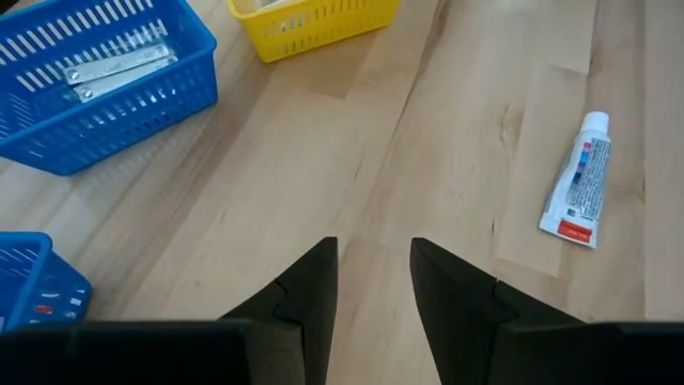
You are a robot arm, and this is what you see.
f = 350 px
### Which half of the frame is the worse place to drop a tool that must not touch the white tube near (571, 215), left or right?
right

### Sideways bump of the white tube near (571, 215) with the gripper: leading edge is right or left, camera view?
right

